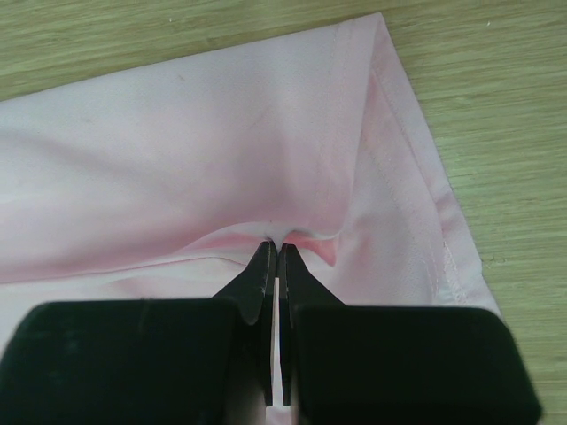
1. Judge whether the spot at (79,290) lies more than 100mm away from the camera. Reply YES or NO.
YES
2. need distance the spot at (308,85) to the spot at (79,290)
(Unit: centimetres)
About 18.2cm
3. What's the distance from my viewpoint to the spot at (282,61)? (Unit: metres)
About 0.178m
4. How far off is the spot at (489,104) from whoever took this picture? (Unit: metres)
About 0.171m
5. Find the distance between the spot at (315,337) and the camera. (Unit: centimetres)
About 3.4cm
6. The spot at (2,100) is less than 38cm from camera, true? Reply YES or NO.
YES
